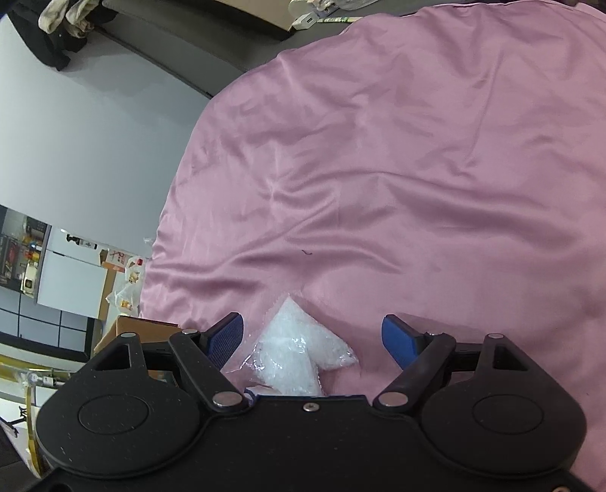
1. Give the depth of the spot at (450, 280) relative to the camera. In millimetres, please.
137 millimetres.
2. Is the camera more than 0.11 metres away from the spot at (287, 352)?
Yes.
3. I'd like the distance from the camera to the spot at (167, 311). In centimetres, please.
33 centimetres.
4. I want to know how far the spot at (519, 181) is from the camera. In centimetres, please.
12 centimetres.
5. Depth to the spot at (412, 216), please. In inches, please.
6 inches.
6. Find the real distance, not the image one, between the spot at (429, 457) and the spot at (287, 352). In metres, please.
0.12 metres.
